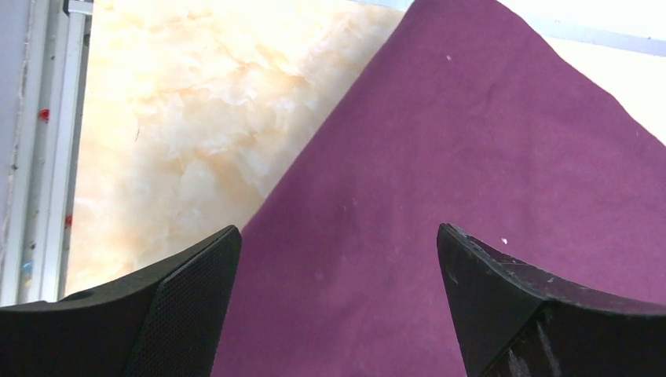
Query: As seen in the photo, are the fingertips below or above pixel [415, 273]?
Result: Above
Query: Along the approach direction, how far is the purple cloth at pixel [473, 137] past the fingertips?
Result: 9.0 cm
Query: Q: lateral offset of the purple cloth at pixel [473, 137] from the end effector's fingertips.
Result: Right 8.9 cm
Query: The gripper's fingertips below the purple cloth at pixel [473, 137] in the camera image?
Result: Yes
